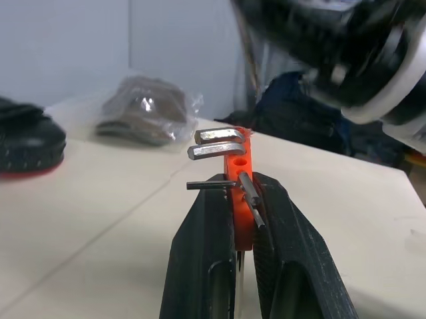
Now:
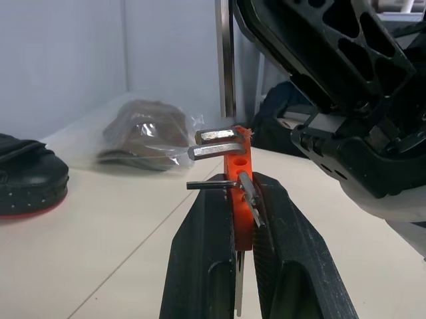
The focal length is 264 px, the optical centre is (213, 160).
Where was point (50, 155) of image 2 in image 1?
[48, 120]
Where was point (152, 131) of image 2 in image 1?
[151, 105]
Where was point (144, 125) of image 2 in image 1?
[143, 99]
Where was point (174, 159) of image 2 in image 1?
[171, 134]
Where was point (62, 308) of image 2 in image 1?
[53, 259]
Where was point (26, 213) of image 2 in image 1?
[22, 174]
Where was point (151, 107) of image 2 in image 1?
[152, 84]
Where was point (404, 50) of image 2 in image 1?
moved
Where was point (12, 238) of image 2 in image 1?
[8, 195]
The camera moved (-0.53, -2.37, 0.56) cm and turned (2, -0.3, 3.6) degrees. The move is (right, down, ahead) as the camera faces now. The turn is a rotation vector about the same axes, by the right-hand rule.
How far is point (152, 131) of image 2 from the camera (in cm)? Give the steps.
In image 1: (151, 105)
Lens distortion: small
Corrected for the turn = (151, 105) rotated by (-2, 0.3, -3.6) degrees = (150, 119)
Disparity in y = 119 − 131 = -12 px
Pixels from centre = 119 − 160 = -41 px
Depth = (focal length × move down − pixels from centre × move ahead) ÷ disparity = (264 × (-2.37) − (-41) × 0.56) ÷ (-12) = (-625.68 − (-22.96)) ÷ (-12) = -602.72 ÷ (-12) = 50.2 cm
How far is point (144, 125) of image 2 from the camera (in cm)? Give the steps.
In image 1: (143, 99)
Lens distortion: small
Corrected for the turn = (143, 99) rotated by (-2, 0.3, -3.6) degrees = (142, 113)
Disparity in y = 113 − 125 = -12 px
Pixels from centre = 113 − 160 = -47 px
Depth = (focal length × move down − pixels from centre × move ahead) ÷ disparity = (264 × (-2.37) − (-47) × 0.56) ÷ (-12) = (-625.68 − (-26.32)) ÷ (-12) = -599.36 ÷ (-12) = 49.9 cm
